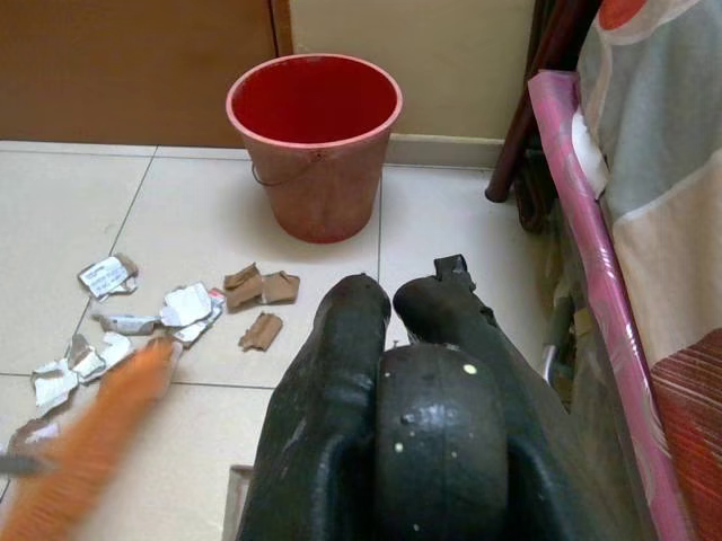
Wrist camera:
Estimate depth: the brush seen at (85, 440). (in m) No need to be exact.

0.68

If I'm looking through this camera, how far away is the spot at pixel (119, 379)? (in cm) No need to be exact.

75

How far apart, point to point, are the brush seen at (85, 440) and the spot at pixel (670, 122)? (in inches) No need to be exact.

34

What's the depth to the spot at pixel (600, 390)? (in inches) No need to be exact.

24

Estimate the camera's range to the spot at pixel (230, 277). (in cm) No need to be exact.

90

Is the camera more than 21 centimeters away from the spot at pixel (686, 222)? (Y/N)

Y

